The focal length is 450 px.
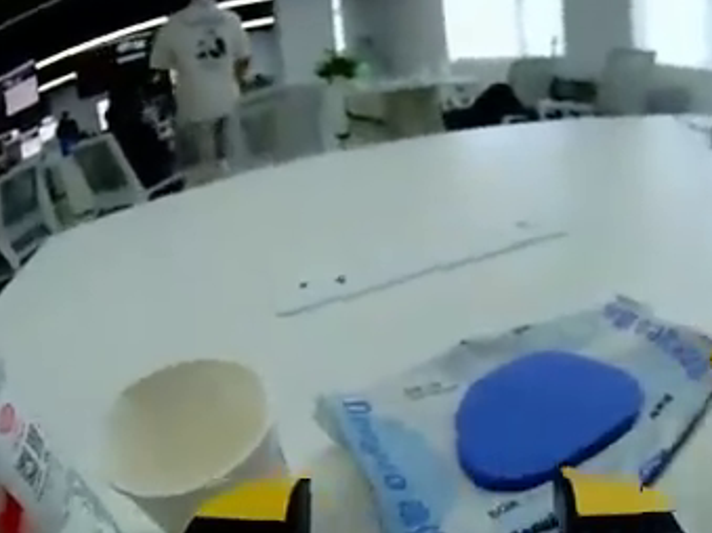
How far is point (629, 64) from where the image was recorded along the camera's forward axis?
1638 mm

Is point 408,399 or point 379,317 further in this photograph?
point 379,317

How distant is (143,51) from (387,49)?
3.473m

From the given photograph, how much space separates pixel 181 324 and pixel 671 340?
14.63 inches

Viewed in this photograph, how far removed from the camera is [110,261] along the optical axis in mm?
563

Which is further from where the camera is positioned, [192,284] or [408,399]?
[192,284]

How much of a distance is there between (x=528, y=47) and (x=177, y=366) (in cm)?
364.8

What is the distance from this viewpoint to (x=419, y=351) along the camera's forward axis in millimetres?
285

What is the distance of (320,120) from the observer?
2.042 m

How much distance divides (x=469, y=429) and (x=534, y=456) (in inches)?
1.37

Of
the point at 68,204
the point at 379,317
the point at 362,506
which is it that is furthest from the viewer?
the point at 68,204

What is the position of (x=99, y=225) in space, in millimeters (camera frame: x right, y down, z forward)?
(-507, -85, 772)

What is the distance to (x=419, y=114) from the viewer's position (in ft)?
10.035

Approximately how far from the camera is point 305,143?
210.9 centimetres

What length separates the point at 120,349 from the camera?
347 mm

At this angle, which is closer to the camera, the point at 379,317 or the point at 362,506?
the point at 362,506

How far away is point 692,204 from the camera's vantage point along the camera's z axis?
1.455ft

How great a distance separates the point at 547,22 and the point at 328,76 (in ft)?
5.740

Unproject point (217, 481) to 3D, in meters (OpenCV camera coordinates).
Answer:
(-0.043, 0.062, 0.117)

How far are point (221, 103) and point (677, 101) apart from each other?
8.268ft

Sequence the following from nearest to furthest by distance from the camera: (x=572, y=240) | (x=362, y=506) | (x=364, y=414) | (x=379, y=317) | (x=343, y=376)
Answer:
1. (x=362, y=506)
2. (x=364, y=414)
3. (x=343, y=376)
4. (x=379, y=317)
5. (x=572, y=240)

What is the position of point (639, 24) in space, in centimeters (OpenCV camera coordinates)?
(163.6, -151.7, 200.2)

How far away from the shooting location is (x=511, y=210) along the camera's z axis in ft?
1.595
